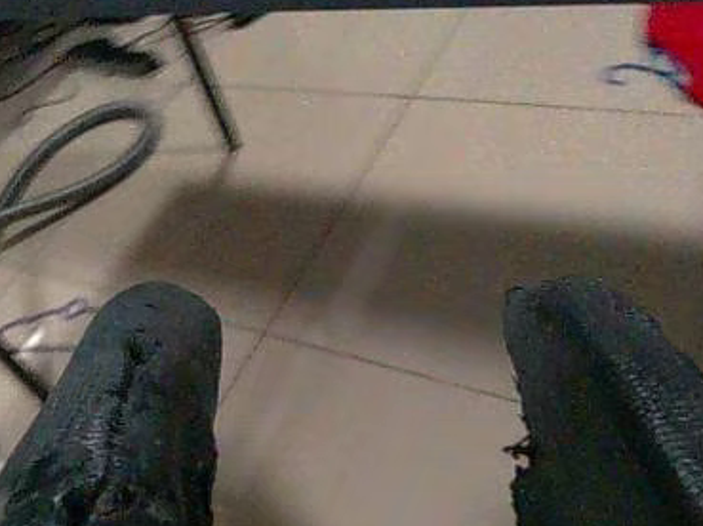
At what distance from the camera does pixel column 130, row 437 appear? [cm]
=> The camera is 6.5 cm from pixel column 130, row 437.
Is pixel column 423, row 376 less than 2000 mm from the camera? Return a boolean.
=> true
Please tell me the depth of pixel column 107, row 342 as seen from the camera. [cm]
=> It's about 7.5 cm away.
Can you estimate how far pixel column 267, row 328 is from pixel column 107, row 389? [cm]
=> The distance is about 109.1 cm.
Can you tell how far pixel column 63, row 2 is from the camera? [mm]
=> Estimated at 395 mm.
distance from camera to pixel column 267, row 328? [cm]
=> The depth is 115.1 cm.
